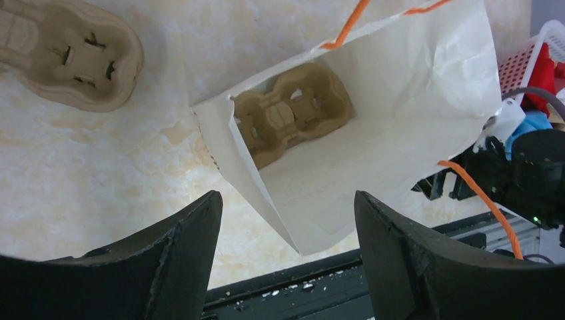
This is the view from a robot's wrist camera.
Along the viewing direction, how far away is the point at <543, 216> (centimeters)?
33.1
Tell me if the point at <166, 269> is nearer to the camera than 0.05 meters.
No
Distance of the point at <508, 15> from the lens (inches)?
24.3
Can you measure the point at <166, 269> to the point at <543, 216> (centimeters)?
41.7
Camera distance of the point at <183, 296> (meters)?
0.095
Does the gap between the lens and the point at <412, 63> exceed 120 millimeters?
Yes
